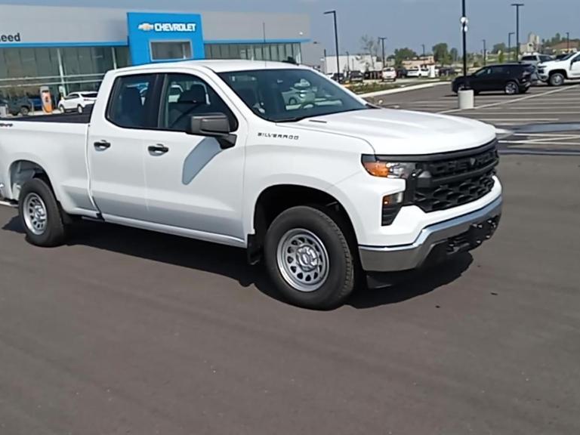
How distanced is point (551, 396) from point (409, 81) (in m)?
70.6

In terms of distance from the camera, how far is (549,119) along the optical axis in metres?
20.5

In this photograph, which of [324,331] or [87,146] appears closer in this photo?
[324,331]

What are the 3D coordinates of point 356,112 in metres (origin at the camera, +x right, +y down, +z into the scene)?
(0.60, -0.96, 6.27)

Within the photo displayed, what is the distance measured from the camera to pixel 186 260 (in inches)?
284

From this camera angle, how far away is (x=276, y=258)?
18.6 ft

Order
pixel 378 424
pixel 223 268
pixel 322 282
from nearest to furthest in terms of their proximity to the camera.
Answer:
pixel 378 424 → pixel 322 282 → pixel 223 268

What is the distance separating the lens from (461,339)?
4.77m

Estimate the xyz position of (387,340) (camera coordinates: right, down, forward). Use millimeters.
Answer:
(683, 865, 4838)

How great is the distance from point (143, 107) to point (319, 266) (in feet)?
8.19

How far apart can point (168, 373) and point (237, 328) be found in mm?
843

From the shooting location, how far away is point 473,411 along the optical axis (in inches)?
150

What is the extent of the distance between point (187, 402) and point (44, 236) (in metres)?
4.59

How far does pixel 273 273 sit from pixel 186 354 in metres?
1.20

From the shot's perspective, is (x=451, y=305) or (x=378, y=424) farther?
(x=451, y=305)

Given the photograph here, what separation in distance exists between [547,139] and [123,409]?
1388 centimetres

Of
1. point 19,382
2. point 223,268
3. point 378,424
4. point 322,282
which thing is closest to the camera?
point 378,424

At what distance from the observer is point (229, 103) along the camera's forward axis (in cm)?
592

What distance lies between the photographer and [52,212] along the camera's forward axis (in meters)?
7.77

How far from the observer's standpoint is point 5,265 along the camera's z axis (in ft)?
24.3

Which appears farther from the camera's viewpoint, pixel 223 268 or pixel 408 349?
pixel 223 268

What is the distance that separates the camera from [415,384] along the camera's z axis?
4156 millimetres

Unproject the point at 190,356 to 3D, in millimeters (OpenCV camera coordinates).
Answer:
(-691, 964, 4750)
